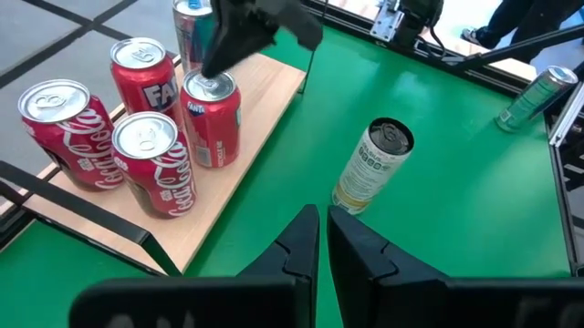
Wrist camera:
the red Coca-Cola can located at x=66, y=117 physical width	6.6 cm
distance camera to the silver can located at x=557, y=77	51.2 cm
the red Coca-Cola can located at x=66, y=117 longest visible dimension	12.3 cm
